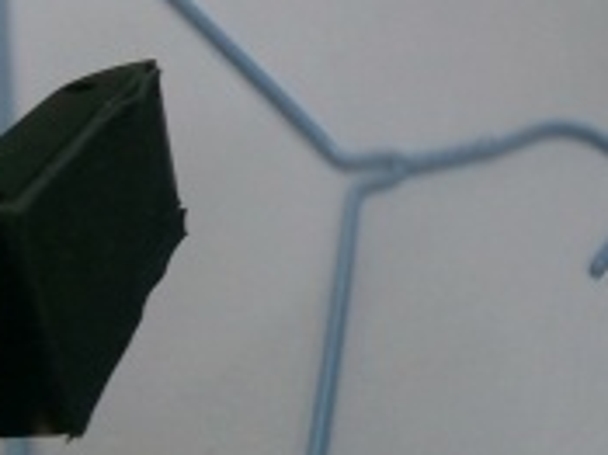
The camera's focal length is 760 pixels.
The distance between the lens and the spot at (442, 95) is 26.7 cm.
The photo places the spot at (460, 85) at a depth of 27.1 cm.
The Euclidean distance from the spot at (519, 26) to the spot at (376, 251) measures 12.8 cm.
